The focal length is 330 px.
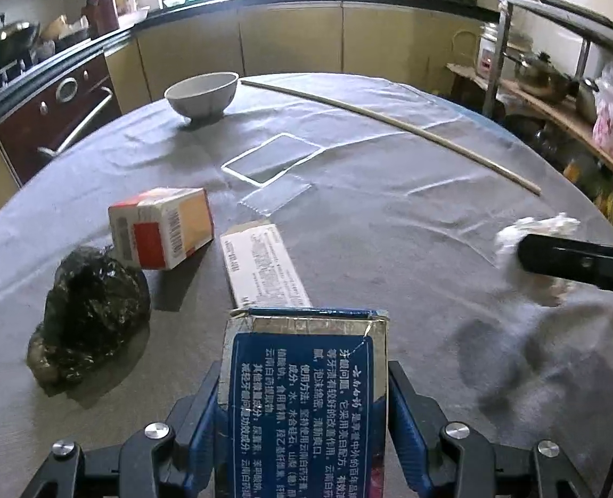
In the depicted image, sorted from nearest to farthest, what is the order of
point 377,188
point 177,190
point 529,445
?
1. point 529,445
2. point 177,190
3. point 377,188

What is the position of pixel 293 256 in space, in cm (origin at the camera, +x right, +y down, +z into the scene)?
(-1.0, 0.6, 25.7)

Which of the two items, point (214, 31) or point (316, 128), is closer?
point (316, 128)

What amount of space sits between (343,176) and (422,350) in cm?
19.8

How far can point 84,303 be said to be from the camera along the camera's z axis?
6.94 inches

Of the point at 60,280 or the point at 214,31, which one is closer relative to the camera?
the point at 60,280

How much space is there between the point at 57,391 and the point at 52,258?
0.525ft

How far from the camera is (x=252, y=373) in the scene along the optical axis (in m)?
0.09

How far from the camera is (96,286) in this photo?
184mm

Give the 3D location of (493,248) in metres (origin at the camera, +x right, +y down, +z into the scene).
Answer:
(0.167, -0.004, 0.259)

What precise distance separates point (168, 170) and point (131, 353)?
239mm

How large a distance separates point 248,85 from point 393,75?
1.04m

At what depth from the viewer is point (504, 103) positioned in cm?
93.5

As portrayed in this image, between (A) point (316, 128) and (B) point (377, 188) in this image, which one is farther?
(A) point (316, 128)

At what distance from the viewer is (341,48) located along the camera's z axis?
1213 millimetres

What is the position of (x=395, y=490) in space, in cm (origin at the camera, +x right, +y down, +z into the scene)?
(5.0, 12.9, 13.7)

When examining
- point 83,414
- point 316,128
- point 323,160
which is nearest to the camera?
point 83,414

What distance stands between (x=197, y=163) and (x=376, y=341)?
335 millimetres

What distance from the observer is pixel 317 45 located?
46.90 inches

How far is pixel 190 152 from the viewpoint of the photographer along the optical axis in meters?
0.39

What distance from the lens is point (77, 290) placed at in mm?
173

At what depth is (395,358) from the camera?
0.19 m

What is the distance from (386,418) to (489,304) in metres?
0.17
